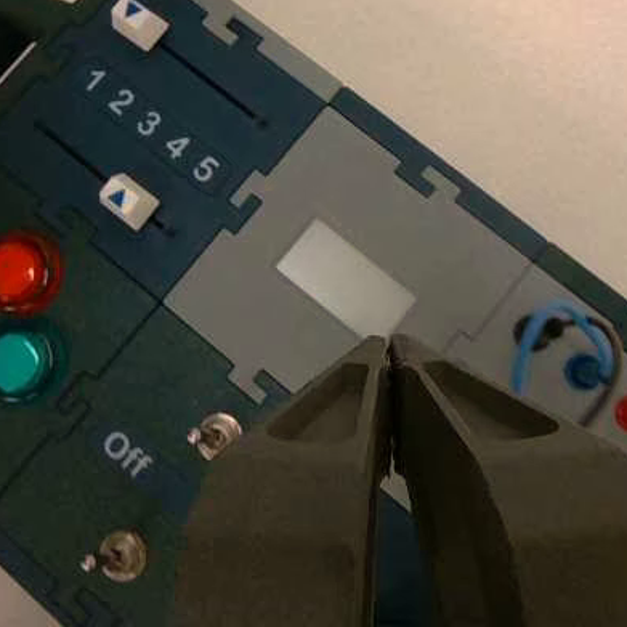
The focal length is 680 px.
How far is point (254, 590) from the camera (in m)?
0.07
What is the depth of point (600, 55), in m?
0.35
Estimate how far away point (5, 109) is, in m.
0.27
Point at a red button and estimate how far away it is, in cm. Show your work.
Position in the image: (21, 262)
Opposite edges: (20, 233), (20, 313)
Span in pixels = 313 - 233 = 80 px
True span: about 3.0 cm
Depth = focal length * true span / span in pixels = 680 * 3.0 / 80 = 25.5 cm
